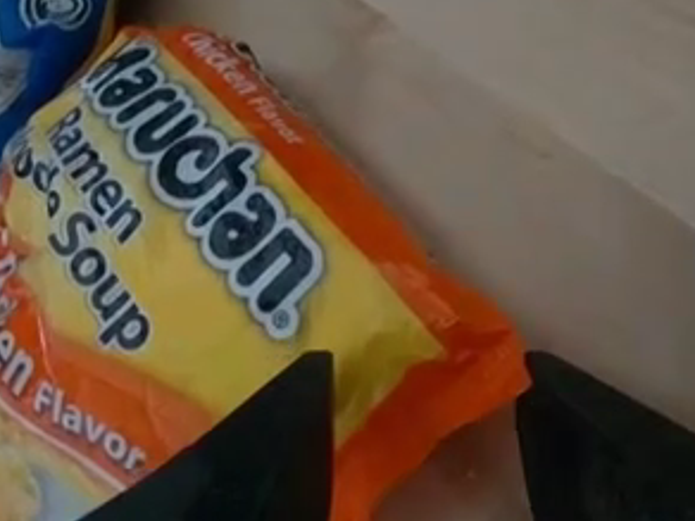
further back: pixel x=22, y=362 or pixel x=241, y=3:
pixel x=241, y=3
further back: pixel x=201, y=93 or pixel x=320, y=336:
pixel x=201, y=93
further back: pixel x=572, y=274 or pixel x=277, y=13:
pixel x=277, y=13
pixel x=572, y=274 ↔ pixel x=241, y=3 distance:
10.5 centimeters
